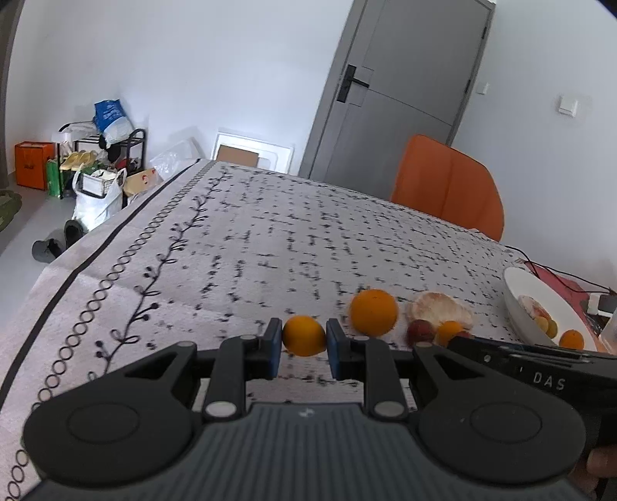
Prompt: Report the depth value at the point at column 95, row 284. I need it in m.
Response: roughly 0.168m

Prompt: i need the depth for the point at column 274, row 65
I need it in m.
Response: roughly 1.322m

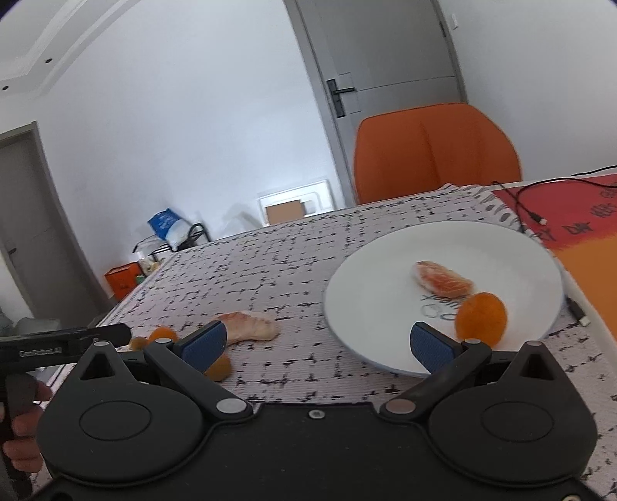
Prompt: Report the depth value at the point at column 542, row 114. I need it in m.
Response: roughly 0.703m

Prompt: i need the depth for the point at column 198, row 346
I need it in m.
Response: roughly 0.102m

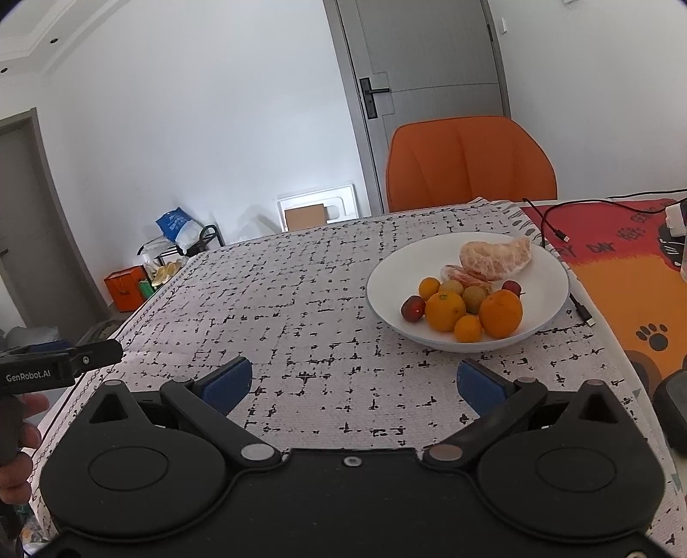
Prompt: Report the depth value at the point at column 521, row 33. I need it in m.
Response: roughly 0.957m

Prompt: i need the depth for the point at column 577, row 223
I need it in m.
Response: roughly 0.432m

